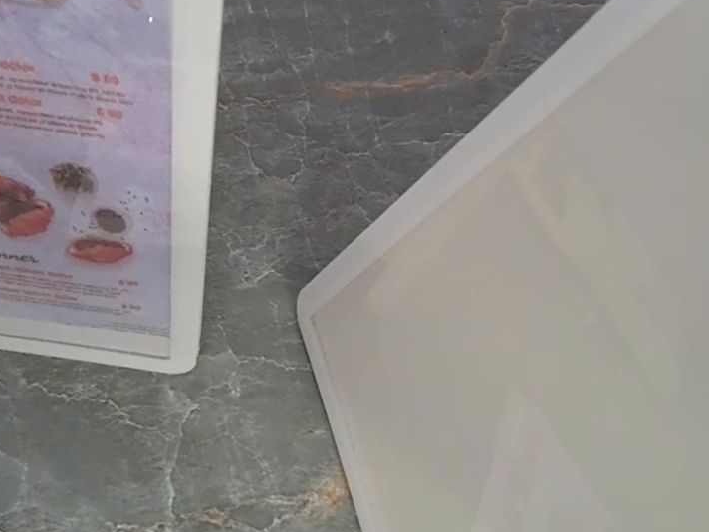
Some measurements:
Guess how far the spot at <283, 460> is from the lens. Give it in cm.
25.9
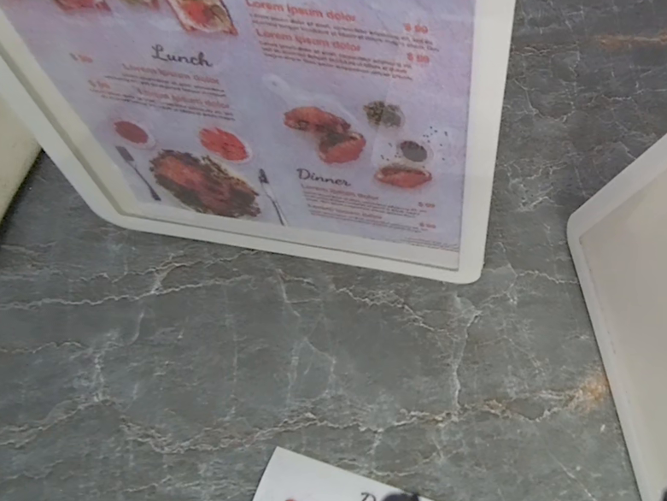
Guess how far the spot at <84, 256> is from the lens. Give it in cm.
30.4
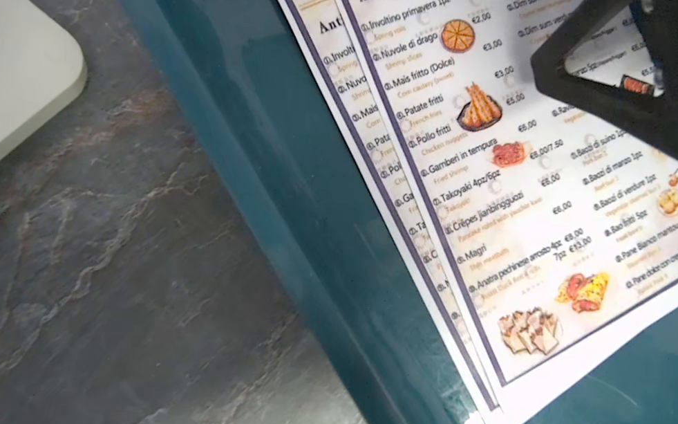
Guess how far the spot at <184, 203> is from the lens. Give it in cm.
18.8
